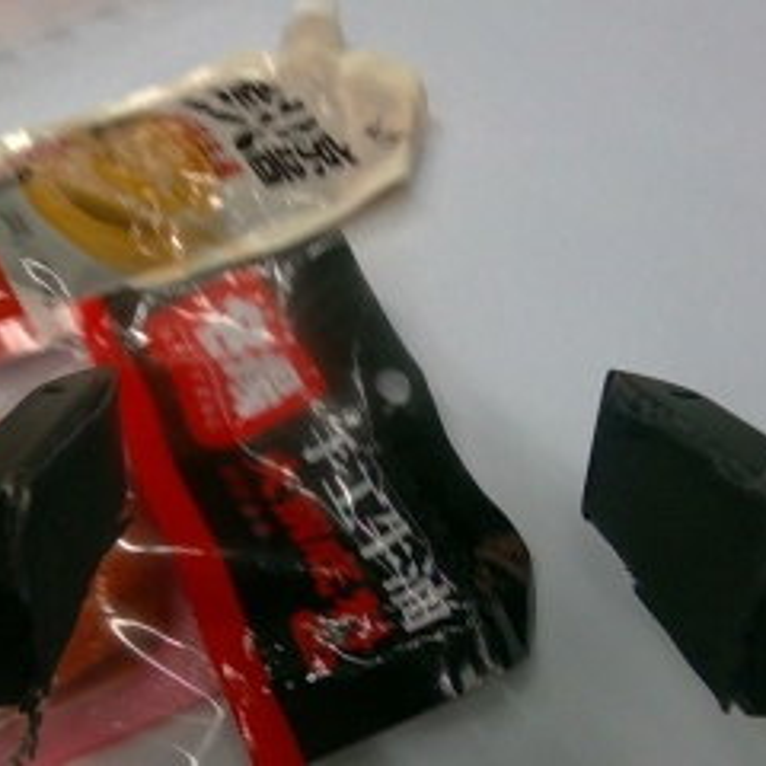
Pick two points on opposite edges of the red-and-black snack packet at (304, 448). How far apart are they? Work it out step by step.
True span ~ 10.2 cm
Edges: (232, 269), (412, 713)
Apparent span = sqrt((412 - 232)**2 + (713 - 269)**2) = 479 px
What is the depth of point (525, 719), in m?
0.124
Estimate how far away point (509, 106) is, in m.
0.237
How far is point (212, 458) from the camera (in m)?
0.140
